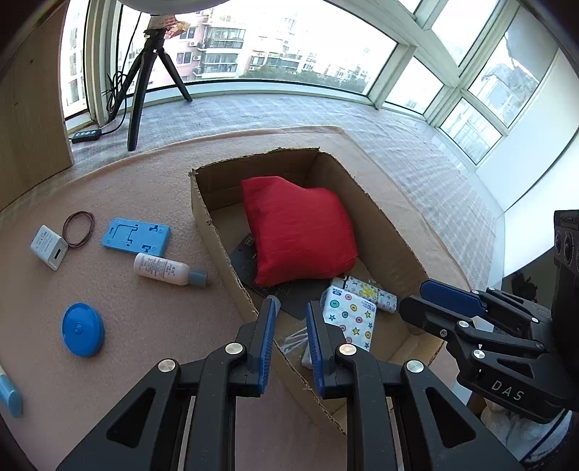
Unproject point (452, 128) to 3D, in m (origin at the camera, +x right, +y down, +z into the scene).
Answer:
(1.069, -0.787, 1.029)

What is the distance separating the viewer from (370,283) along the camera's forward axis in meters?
0.25

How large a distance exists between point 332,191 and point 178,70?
1.423 ft

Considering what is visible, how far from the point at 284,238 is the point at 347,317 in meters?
0.09

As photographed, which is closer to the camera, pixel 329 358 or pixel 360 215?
pixel 329 358

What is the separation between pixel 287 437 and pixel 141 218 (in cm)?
26.5

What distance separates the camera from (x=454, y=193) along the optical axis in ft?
1.82

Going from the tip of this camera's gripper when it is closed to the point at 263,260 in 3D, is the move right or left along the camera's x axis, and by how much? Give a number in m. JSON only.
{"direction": "left", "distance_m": 0.021}

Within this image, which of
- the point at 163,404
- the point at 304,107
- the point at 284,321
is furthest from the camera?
the point at 304,107

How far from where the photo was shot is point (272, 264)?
17.3 centimetres

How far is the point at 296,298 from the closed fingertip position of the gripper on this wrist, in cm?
8.3

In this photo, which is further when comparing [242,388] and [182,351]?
[182,351]

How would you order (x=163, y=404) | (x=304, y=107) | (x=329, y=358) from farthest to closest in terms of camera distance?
1. (x=304, y=107)
2. (x=329, y=358)
3. (x=163, y=404)

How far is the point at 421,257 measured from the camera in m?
0.32

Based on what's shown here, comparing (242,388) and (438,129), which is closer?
(242,388)

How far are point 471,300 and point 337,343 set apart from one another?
12.2 centimetres

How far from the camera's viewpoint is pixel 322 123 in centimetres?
45.7

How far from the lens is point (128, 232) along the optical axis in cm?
18.8

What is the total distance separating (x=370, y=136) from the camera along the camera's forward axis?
1.680ft

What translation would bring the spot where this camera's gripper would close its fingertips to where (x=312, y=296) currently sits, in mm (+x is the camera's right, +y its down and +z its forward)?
(21, 14, 87)

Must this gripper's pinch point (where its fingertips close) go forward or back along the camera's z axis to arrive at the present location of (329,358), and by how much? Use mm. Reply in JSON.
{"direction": "back", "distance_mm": 55}

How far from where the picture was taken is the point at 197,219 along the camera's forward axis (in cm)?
20.0

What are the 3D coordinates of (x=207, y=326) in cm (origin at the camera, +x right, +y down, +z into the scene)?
(-7.3, 7.0, 17.8)

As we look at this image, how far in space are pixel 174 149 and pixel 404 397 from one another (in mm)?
358

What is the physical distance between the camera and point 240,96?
42.6cm

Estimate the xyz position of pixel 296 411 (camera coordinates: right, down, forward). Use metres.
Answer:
(0.005, 0.146, 0.160)

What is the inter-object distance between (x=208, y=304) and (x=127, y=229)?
0.394 ft
